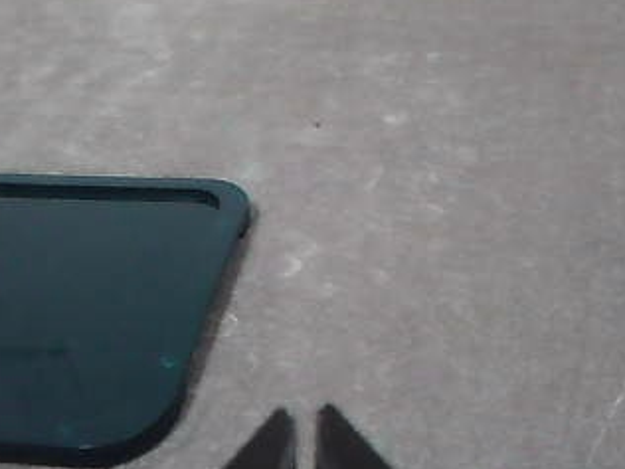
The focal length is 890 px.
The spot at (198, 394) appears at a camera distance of 12 in.
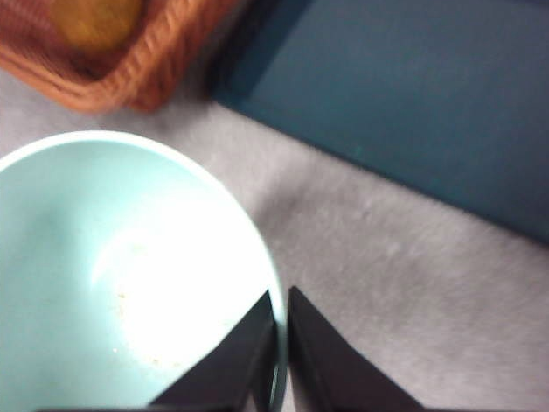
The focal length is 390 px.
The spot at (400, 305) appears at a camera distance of 9 in.
